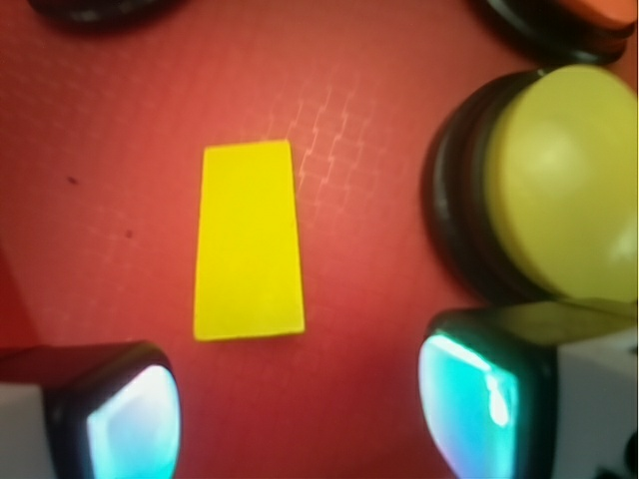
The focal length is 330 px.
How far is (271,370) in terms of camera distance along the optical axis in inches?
4.41

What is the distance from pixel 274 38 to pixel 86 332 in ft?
0.414

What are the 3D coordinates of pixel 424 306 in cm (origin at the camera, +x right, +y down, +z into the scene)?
(4.2, 2.2, 11.3)

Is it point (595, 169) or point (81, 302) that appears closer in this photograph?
point (595, 169)

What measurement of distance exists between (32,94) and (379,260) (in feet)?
0.482

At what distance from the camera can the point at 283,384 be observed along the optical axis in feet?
0.366

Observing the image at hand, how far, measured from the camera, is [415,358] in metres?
0.112

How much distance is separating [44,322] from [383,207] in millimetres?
128

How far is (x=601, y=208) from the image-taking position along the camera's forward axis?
3.25 inches

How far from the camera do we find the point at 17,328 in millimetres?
111

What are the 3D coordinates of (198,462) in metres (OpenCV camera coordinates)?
(-0.037, 0.076, 0.110)

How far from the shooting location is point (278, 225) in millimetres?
99

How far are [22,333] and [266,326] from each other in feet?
0.316

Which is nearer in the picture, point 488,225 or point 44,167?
point 488,225

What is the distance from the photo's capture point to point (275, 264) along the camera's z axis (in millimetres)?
95

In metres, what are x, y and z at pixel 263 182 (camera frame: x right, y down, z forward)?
(-0.013, -0.020, 0.105)

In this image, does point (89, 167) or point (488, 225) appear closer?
point (488, 225)

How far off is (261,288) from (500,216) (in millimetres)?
68

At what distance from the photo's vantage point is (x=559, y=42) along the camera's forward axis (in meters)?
0.109

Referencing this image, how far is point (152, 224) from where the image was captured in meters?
0.115

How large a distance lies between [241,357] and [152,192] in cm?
6.6
